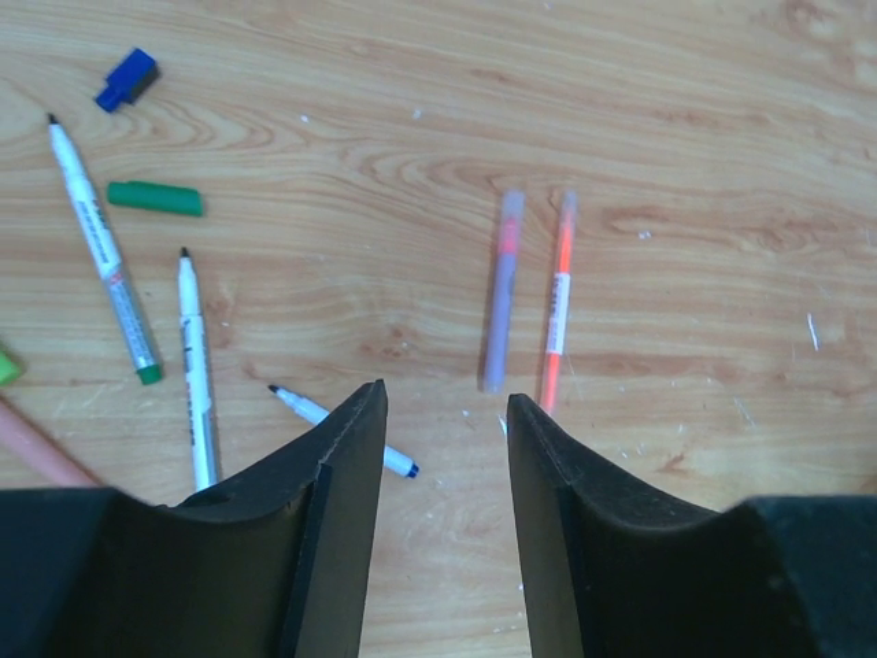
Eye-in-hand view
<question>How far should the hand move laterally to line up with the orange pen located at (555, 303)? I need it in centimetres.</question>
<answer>Something like 6.2 centimetres to the right.</answer>
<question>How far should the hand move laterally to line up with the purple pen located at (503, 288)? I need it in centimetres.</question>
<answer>Something like 3.0 centimetres to the right.</answer>
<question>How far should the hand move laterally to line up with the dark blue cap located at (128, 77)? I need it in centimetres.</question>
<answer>Something like 15.6 centimetres to the left.</answer>
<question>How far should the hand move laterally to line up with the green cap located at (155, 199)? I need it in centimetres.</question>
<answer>Something like 14.2 centimetres to the left.</answer>
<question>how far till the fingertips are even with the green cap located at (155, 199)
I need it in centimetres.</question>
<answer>About 12.8 centimetres.</answer>
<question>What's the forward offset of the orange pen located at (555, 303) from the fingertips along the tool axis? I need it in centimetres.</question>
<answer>Close to 13.8 centimetres.</answer>
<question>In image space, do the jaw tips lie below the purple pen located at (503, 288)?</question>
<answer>Yes.</answer>
